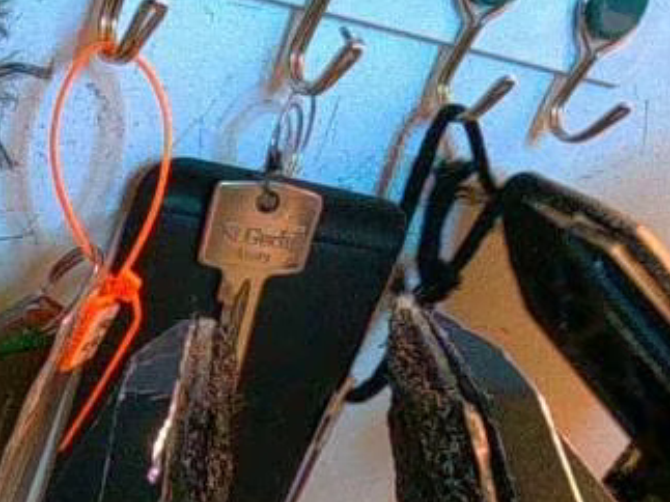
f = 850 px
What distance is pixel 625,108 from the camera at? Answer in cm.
about 25.6cm
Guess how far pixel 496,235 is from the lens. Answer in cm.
about 24.5cm
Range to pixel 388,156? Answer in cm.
about 20.7cm
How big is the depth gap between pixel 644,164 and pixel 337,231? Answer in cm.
about 8.8cm
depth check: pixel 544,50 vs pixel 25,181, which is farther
pixel 544,50
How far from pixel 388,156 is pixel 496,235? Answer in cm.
about 5.2cm
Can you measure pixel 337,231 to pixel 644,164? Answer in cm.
about 13.0cm
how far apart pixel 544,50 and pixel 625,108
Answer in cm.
about 4.6cm
